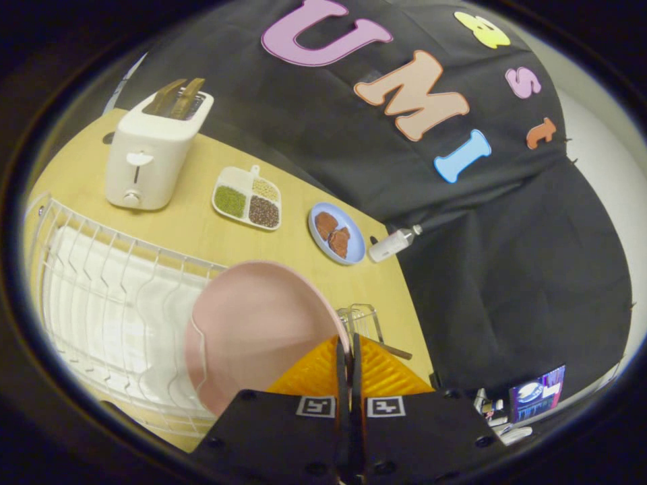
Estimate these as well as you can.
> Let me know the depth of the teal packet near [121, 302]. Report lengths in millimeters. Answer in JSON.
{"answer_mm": null}
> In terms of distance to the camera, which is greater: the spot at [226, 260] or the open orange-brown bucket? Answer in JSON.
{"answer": null}
> Which object has the greater depth, the spot at [435, 283] or the wooden table near [213, 236]? Answer in JSON.
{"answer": "spot at [435, 283]"}
> Determine whether the spot at [486, 377] or the spot at [252, 334] is closer to the camera. Answer in JSON.
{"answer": "spot at [252, 334]"}
